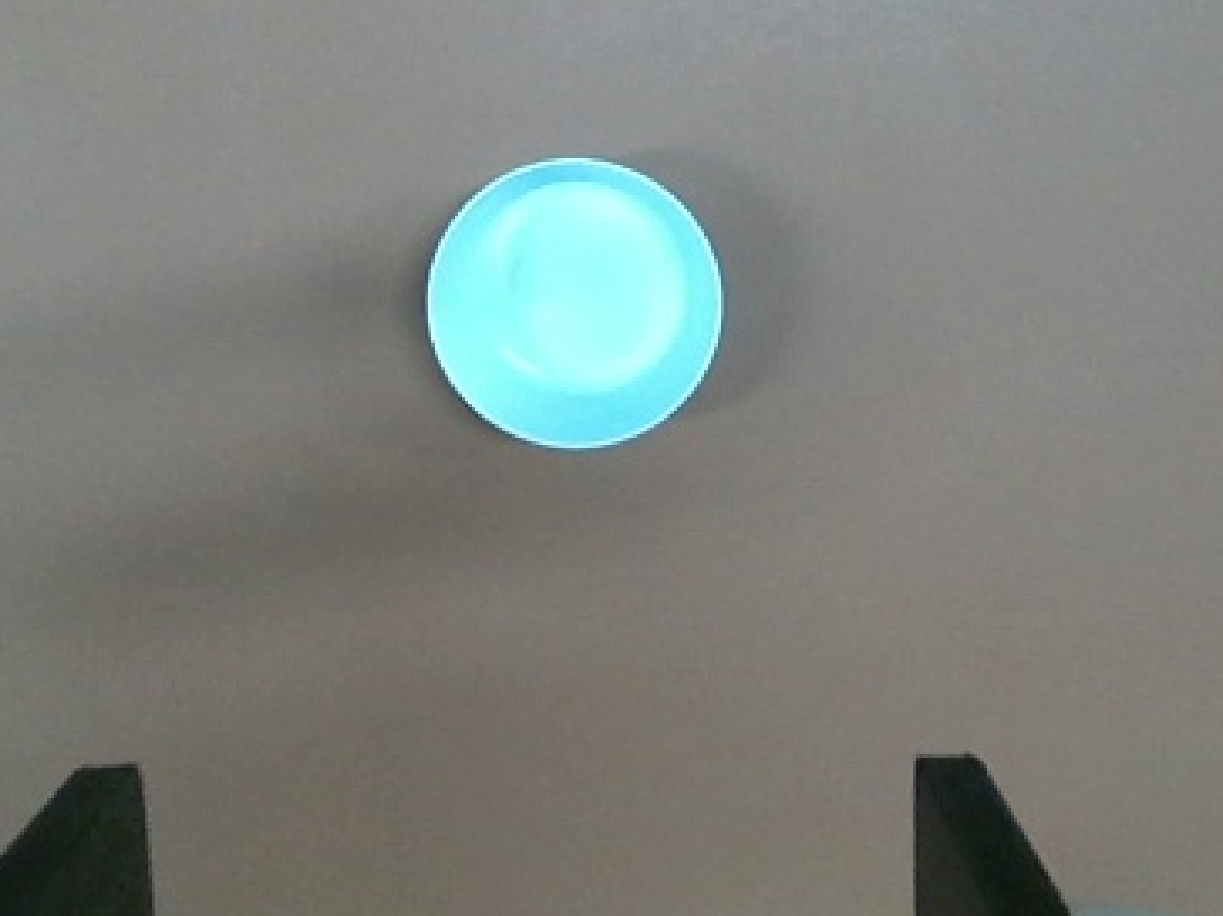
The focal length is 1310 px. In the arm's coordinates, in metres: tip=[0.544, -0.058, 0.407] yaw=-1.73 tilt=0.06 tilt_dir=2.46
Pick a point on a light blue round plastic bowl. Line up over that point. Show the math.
Light blue round plastic bowl: pixel (577, 284)
Where the gripper would land: (613, 283)
Error right in the image ~ -0.016 m
Error up in the image ~ -0.001 m
Image right, in the arm's axes = (cos(yaw), sin(yaw)) = (cos(-1.73), sin(-1.73)) = (-0.159, -0.987)
Image up, in the arm's axes = (-sin(yaw), cos(yaw)) = (0.987, -0.159)
Move = error right * image right + error up * image up = -0.016 * (-0.159, -0.987) + (-0.001) * (0.987, -0.159) = (0.002, 0.016) m
Target = tip + move = (0.544, -0.058) + (0.002, 0.016) = (0.546, -0.042) m
Length of the move = sqrt(0.002**2 + 0.016**2) = 0.016 m
Already lined up (within 0.02 m)? 0.016 < 0.02, so yes
